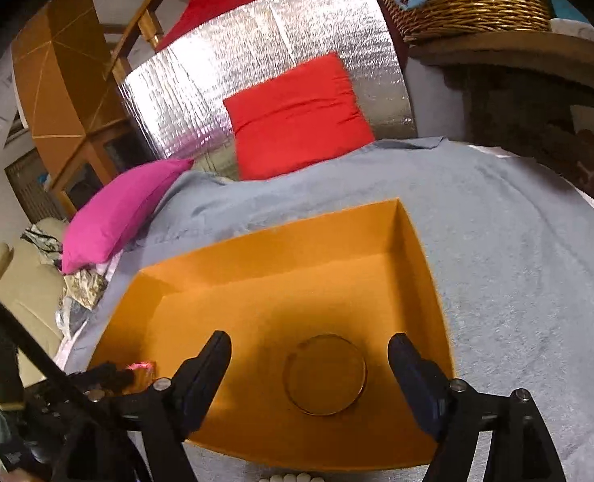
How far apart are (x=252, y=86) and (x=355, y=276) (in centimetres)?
75.9

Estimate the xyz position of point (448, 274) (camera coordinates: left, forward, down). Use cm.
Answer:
(-14.0, 19.7, 2.8)

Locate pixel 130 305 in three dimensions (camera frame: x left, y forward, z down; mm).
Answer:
(242, 290, 86)

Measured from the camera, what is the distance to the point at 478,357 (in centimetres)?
12.9

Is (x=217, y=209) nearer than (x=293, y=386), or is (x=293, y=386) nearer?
(x=293, y=386)

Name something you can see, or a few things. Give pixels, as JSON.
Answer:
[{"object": "white beads", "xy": [290, 480]}, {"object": "bangle", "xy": [324, 373]}]

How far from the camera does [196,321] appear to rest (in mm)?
272

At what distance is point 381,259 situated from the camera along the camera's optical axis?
0.24 meters

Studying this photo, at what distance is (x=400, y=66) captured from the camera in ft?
2.03

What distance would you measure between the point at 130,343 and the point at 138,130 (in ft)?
3.02

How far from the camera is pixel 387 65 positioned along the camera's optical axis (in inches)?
24.73

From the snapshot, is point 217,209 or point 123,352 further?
point 217,209

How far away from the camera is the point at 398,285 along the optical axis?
20.2cm

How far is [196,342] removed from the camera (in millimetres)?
244

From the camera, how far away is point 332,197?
15.39 inches

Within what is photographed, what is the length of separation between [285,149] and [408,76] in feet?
1.73

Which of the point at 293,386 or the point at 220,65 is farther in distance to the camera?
the point at 220,65

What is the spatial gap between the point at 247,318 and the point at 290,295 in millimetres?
51
